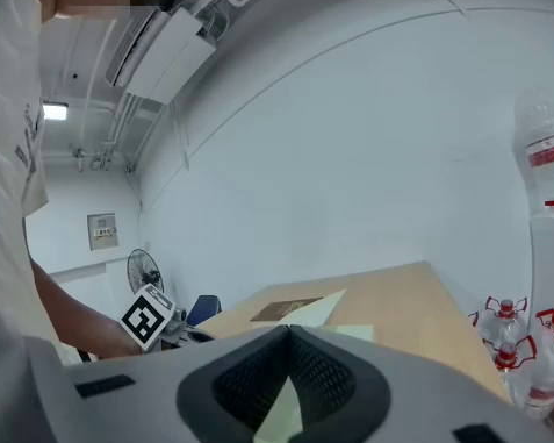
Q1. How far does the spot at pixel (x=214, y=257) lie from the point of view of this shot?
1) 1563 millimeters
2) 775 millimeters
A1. 1

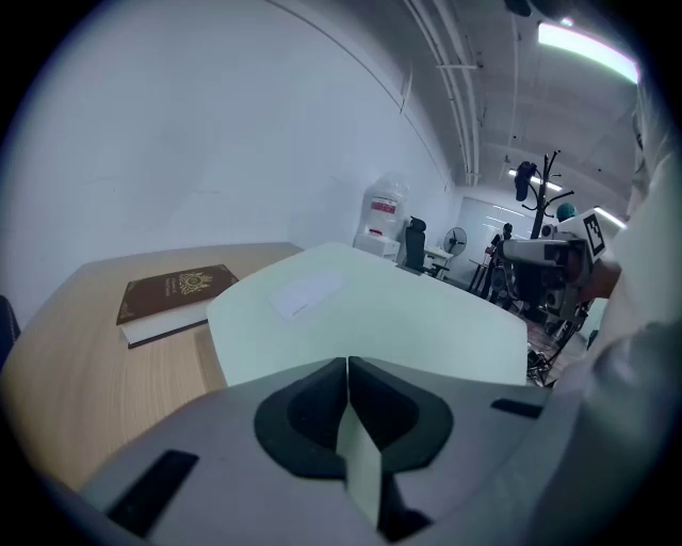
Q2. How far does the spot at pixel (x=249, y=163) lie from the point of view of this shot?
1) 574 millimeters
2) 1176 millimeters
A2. 1

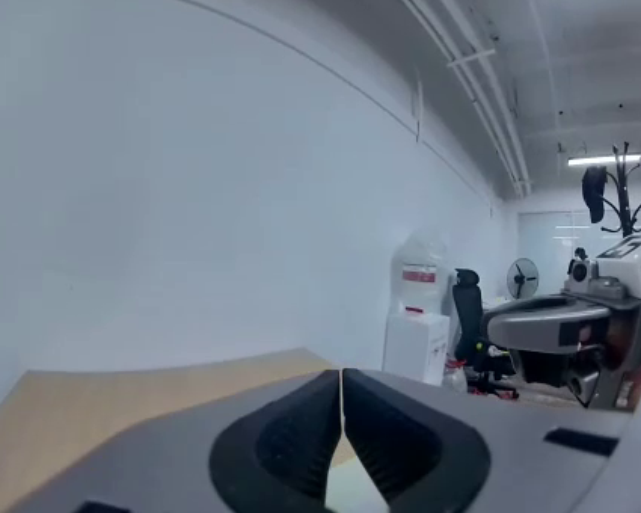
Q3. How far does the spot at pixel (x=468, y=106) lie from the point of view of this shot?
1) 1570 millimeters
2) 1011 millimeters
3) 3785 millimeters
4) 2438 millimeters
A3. 4

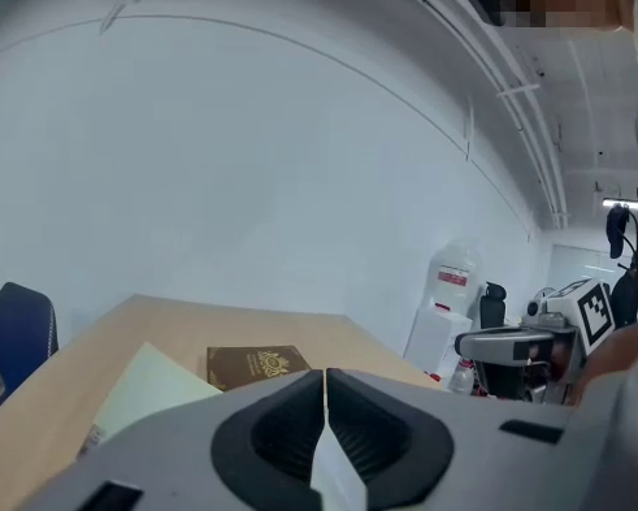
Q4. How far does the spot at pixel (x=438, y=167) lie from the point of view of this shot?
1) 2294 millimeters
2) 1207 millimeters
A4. 2

